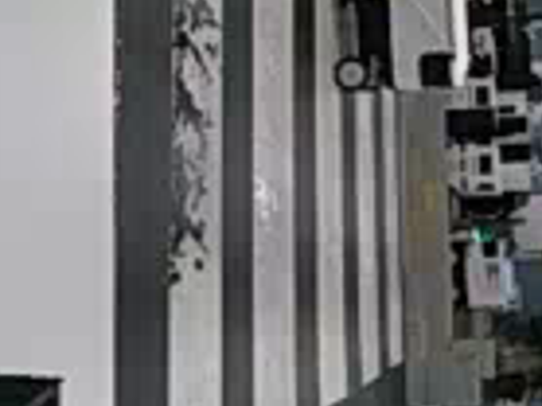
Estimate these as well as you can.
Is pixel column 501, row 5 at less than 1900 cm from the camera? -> Yes
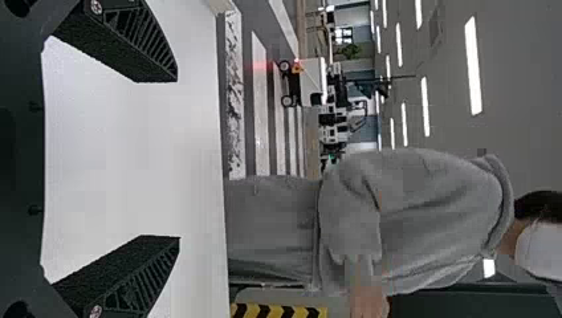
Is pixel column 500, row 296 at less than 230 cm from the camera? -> Yes
